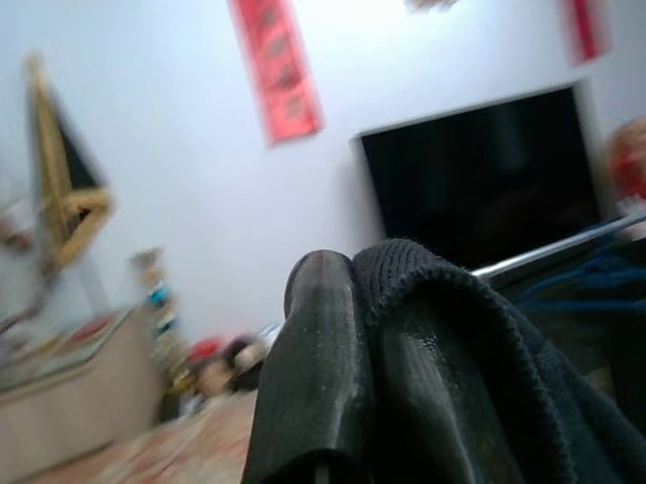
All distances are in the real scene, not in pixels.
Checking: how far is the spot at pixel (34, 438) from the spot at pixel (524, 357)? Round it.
97 cm

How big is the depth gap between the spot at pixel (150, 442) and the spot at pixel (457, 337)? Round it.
78 cm

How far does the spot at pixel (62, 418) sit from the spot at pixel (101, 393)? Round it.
7 cm

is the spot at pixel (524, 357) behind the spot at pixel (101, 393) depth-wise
no

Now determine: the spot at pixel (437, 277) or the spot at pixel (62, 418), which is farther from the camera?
the spot at pixel (62, 418)

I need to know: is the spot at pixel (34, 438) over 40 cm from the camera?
yes

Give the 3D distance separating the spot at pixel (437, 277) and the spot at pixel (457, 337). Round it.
1 cm

